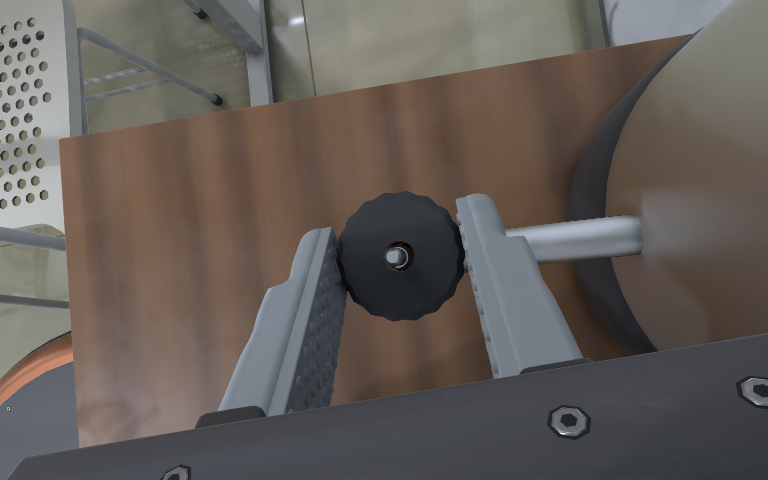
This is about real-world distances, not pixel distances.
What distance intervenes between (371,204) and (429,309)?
35 mm

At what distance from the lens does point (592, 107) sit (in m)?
0.289

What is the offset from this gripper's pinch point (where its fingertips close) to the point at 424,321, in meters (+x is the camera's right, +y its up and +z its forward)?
(0.020, -0.051, 0.146)

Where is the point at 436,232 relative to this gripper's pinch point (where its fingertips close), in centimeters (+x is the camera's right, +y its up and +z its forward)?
(1.0, 0.2, -1.4)

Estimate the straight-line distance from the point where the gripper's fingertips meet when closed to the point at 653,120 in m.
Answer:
0.108

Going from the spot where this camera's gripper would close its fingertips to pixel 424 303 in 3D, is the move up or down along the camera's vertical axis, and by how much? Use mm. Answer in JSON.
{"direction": "down", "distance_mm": 18}

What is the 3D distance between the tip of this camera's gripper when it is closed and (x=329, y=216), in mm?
164

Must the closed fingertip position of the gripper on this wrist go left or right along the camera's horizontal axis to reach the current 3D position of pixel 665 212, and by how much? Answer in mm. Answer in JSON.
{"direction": "right", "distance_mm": 87}

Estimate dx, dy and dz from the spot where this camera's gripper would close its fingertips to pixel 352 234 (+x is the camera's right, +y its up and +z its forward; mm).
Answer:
(-14, 1, -10)

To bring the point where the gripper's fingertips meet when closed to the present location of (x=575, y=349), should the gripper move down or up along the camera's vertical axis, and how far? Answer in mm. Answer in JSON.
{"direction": "down", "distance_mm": 19}

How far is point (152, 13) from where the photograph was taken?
114.4 centimetres

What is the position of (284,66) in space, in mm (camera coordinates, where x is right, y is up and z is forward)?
(-224, 390, 1086)

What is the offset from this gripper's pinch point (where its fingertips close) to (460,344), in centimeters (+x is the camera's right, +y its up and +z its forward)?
(4.2, -6.4, 14.2)

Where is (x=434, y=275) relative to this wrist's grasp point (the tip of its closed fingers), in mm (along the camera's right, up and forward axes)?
(9, -10, -14)

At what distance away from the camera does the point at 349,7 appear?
106.9cm

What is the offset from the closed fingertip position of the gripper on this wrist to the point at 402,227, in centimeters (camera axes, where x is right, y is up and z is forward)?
(0.0, 0.3, -1.2)

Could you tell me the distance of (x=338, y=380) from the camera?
0.305 meters

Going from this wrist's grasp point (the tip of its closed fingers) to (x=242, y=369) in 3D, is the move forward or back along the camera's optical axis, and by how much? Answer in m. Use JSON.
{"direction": "back", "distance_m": 0.053}

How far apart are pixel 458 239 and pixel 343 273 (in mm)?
35

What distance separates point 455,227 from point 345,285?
0.037 meters
